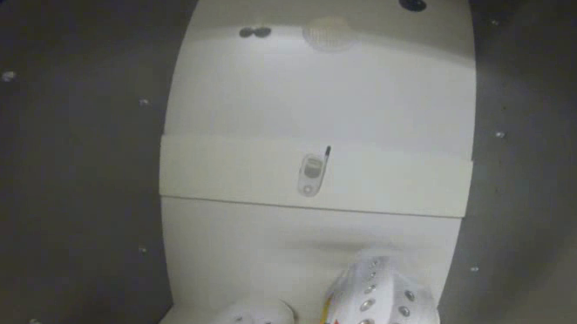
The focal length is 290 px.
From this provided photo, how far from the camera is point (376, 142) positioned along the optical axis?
271 millimetres

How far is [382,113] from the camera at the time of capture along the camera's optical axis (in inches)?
10.68

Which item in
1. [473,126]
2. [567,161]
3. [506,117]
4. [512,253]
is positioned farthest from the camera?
[473,126]

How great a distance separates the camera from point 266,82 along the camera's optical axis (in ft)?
0.917

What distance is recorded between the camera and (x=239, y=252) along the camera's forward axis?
0.286m

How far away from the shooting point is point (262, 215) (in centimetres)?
28.1

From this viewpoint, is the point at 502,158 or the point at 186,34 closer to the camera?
the point at 502,158

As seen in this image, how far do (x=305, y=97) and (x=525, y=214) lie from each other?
0.233 metres

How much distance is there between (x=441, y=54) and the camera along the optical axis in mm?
267

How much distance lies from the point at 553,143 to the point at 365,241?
0.691 feet

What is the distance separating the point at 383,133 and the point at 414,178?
0.062 metres

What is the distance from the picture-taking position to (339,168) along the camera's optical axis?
0.897 feet

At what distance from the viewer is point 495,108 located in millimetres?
228

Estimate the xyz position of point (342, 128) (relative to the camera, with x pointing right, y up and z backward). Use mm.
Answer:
(51, 38, -274)

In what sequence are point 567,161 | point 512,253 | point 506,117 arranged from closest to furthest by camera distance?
point 567,161 → point 512,253 → point 506,117

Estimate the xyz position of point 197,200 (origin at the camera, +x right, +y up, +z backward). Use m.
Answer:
(-0.096, -0.042, -0.286)

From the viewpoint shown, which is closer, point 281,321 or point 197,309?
point 281,321

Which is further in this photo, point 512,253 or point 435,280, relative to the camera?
point 435,280

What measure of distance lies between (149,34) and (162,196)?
0.632 feet

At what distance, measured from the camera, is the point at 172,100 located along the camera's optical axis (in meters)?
0.287

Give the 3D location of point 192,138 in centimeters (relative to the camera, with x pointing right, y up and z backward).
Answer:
(-9.9, 3.1, -28.4)

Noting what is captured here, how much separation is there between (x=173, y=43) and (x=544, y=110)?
1.164 feet

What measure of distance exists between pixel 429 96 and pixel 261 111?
17.3 centimetres
